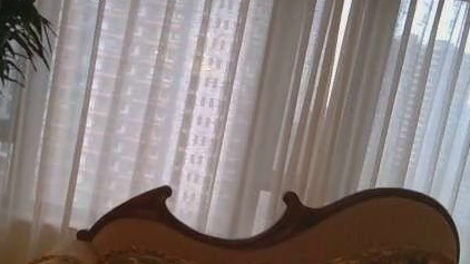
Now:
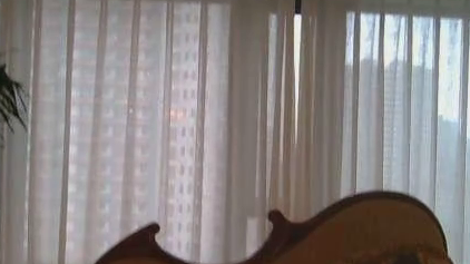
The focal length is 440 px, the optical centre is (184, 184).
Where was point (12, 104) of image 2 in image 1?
[38, 40]
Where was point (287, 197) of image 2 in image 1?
[305, 176]
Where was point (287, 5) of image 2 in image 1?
out of view
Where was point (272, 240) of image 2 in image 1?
[282, 221]
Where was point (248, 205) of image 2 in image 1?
[265, 176]
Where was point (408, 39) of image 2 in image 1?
[464, 28]
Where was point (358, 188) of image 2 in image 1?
[378, 181]
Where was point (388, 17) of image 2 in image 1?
[448, 1]
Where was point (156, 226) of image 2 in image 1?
[168, 189]
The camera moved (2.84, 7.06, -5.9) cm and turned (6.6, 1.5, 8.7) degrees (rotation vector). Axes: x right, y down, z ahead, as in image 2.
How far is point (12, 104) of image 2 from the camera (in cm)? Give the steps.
In image 1: (38, 40)
Lens distortion: small
Corrected for the turn = (38, 40) rotated by (-6.6, -1.5, -8.7) degrees = (13, 117)
Shift in y = 117 - 104 = 13 px
Pixels from centre = 117 - 184 = -67 px
Depth = (focal length * move down - pixels from centre * move ahead) / shift = (440 * 7.06 - (-67) * (-5.9)) / 13 = (3106.4 - 395.3) / 13 = 2711.1 / 13 = 208.5 cm
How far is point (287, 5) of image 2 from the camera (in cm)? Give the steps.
In image 1: out of view, so can't triangulate
Estimated depth: about 264.6 cm
